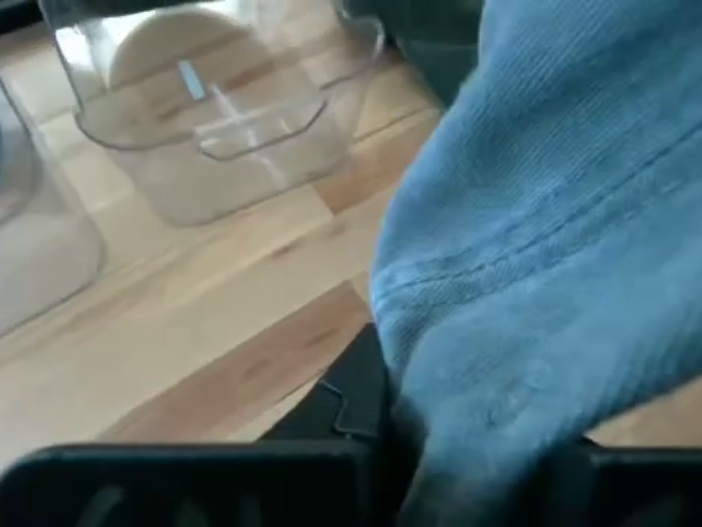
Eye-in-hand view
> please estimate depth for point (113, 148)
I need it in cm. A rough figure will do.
The depth is 35 cm.
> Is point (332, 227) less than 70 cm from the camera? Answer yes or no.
yes
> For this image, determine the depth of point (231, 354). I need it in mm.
Approximately 300 mm.
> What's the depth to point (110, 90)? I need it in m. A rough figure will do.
Close to 0.37 m.
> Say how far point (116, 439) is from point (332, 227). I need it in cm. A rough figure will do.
roughly 19 cm
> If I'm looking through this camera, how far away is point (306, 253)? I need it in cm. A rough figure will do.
It's 33 cm away.
